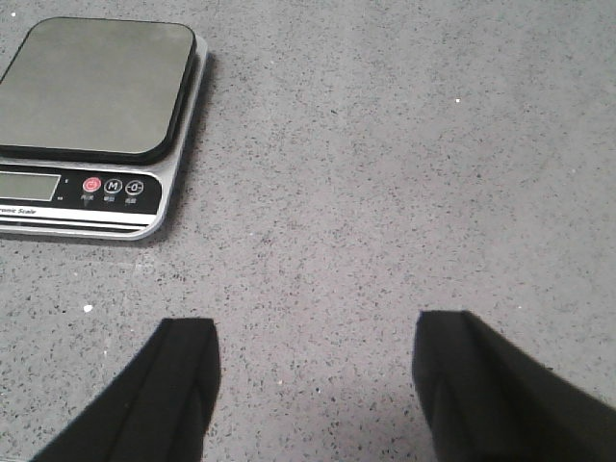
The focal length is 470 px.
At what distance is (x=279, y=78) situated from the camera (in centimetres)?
41.2

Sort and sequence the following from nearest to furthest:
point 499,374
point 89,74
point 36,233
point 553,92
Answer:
point 499,374 < point 36,233 < point 89,74 < point 553,92

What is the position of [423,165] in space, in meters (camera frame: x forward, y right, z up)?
(0.365, 0.091, 0.042)

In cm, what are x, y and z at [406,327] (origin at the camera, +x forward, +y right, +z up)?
(29.7, 6.4, -6.7)

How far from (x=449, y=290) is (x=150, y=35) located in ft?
0.986

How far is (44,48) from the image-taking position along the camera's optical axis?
37.3cm

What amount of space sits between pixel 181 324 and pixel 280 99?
12.57 inches

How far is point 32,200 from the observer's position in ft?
1.039

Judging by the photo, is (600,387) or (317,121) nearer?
(600,387)

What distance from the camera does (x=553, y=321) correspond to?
300mm

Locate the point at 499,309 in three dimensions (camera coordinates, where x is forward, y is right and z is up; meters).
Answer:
(0.304, 0.124, -0.057)

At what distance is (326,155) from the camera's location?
368 millimetres

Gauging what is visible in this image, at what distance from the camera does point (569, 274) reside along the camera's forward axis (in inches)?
12.51

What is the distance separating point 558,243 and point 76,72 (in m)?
0.371

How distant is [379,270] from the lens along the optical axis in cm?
31.7

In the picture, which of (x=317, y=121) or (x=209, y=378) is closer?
(x=209, y=378)

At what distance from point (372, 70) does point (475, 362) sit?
1.198ft

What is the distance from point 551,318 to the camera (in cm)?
30.2

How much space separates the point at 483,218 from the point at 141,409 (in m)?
0.306

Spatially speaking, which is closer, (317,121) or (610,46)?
(317,121)

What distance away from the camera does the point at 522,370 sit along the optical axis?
8.3cm

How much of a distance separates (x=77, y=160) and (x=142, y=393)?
289 millimetres

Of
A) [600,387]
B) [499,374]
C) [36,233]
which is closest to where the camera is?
[499,374]
